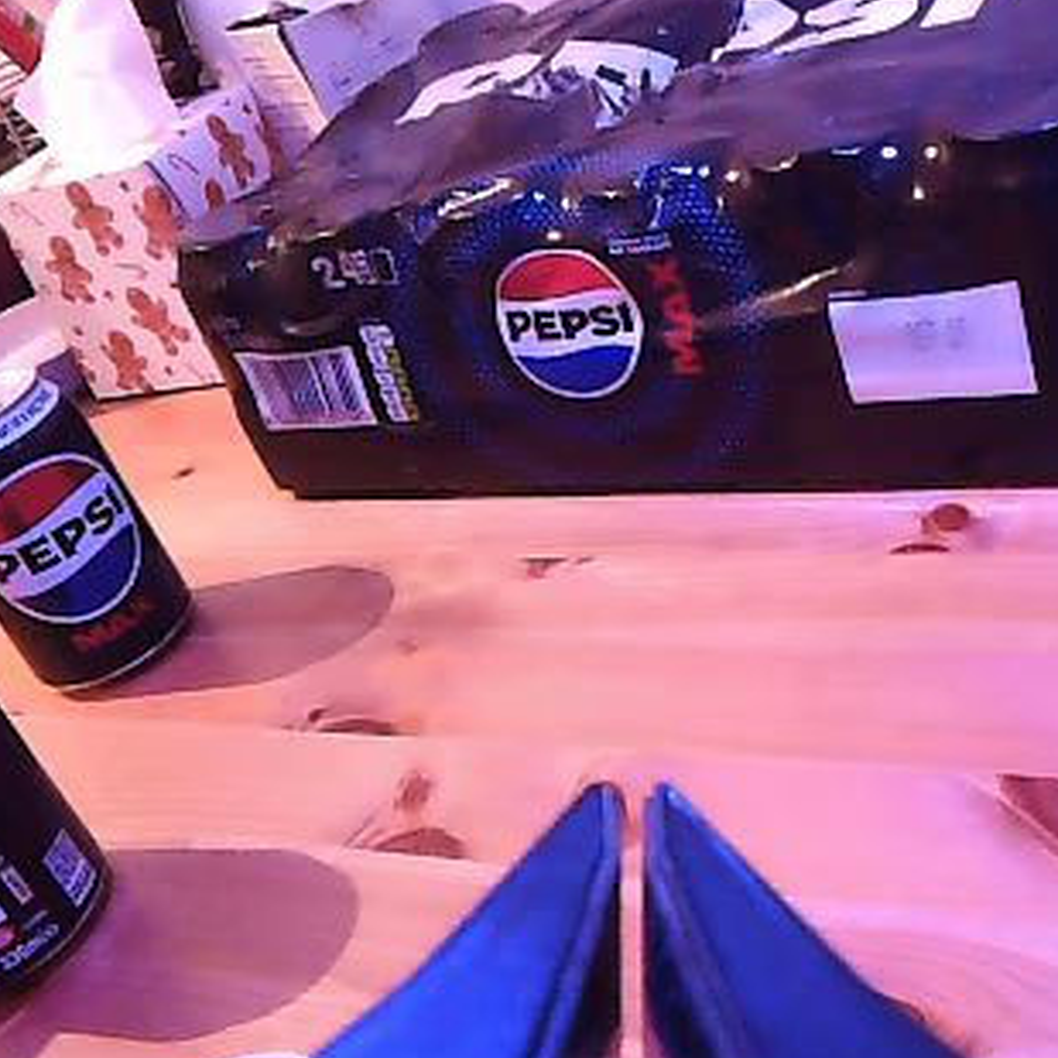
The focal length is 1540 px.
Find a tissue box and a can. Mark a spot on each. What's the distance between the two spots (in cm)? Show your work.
Tissue box: at (90, 234), depth ~ 77.4 cm
Can: at (22, 498), depth ~ 54.8 cm
Difference across the image ~ 14.2 cm
Depth difference = 77.4 - 54.8 = 22.6 cm
Distance = sqrt(difference across the image**2 + depth difference**2) = sqrt(14.2**2 + 22.6**2) = 26.7 cm
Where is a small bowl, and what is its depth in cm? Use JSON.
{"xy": [15, 337], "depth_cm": 91.5}
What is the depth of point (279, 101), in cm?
79.3
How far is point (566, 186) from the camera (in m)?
0.525
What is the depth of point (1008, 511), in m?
0.491
